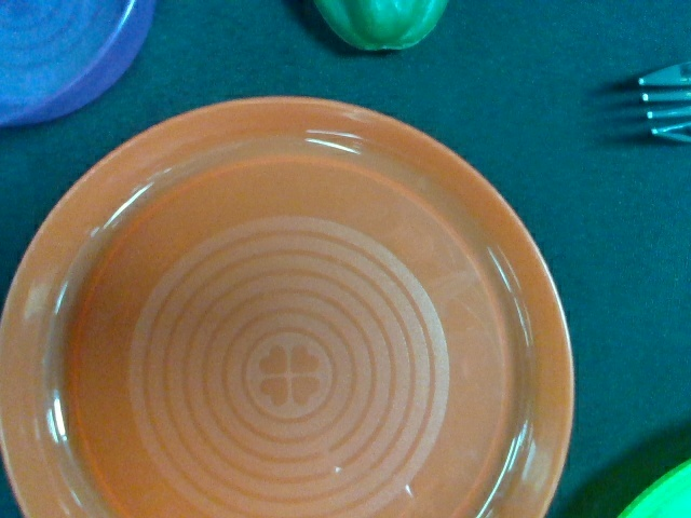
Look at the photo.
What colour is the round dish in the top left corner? It is purple.
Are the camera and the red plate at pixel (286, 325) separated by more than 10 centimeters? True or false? True
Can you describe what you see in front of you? A large, shiny plate with concentric rings and a clover-like design at its centre fills much of the view, resting on a dark surface. Around it, partly cut off by the edges of the photo, are a purple round dish, a green object that looks like a pepper, the tines of a fork and something bright green in a corner.
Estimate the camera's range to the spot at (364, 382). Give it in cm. 22.8 centimeters
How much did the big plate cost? I can't tell the plate's price from the photo.
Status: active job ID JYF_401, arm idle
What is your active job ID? JYF_401
